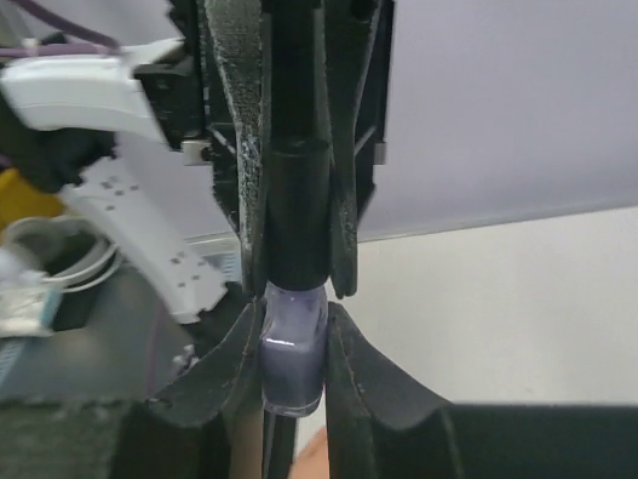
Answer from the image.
(1) How far is the surface at x=6, y=234 from me, looking through this camera, in cm? Roughly is fine. Use a full sentence.
Solution: In camera coordinates, the surface at x=6, y=234 has a depth of 82 cm.
(2) Along the viewing direction, how far away is the surface at x=423, y=148, in cm? Roughly is fine. Use a full sentence.
Solution: Measured from the camera, the surface at x=423, y=148 is 76 cm away.
(3) What depth does the camera see the surface at x=419, y=252 at, in cm? Roughly is fine. Use a full sentence.
Solution: The surface at x=419, y=252 appears at a camera distance of 74 cm.
(4) Camera distance of the surface at x=151, y=422, in cm? Roughly is fine. Use a full sentence.
Solution: The image puts the surface at x=151, y=422 at a depth of 3 cm.
(5) The surface at x=299, y=465 and the surface at x=79, y=290: which one is nearer to the camera? Use a full sentence.
Solution: Of the two, the surface at x=299, y=465 and the surface at x=79, y=290, the one nearest the camera is the surface at x=299, y=465.
(6) How far is the surface at x=299, y=465 from the surface at x=423, y=148, in cm? Roughly is fine. Use a full sentence.
Solution: From the surface at x=299, y=465 to the surface at x=423, y=148 it is 50 cm.
